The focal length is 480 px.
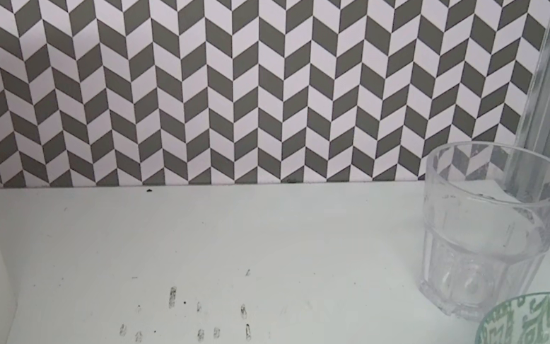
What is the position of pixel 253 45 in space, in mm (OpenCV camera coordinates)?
(-23, -108, 448)

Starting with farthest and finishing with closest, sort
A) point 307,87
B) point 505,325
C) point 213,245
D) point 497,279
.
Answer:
point 307,87, point 213,245, point 497,279, point 505,325

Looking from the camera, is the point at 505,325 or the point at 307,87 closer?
the point at 505,325

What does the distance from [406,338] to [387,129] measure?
0.23 meters

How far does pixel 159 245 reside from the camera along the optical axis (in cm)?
38.3

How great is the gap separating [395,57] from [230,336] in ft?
0.98

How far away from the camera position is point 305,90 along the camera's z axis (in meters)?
0.47

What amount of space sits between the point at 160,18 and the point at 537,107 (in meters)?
0.37

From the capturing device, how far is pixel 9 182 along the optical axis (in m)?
0.46

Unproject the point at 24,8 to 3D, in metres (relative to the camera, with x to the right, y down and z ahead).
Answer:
(-0.226, -0.137, 0.404)

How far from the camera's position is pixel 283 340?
300 mm

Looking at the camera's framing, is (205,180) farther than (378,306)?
Yes

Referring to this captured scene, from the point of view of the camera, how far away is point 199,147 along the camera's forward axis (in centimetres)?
47.8

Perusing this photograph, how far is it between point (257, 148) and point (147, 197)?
0.12m

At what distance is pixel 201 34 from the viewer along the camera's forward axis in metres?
0.44

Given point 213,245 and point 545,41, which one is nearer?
point 213,245

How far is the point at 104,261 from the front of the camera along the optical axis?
35.7cm

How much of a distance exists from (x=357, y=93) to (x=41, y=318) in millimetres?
339

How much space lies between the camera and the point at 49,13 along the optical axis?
40.9cm

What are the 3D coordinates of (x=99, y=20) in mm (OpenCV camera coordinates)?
(-161, -128, 418)

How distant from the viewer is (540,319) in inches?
10.18

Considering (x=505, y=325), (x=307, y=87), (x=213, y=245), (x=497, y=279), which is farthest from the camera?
(x=307, y=87)
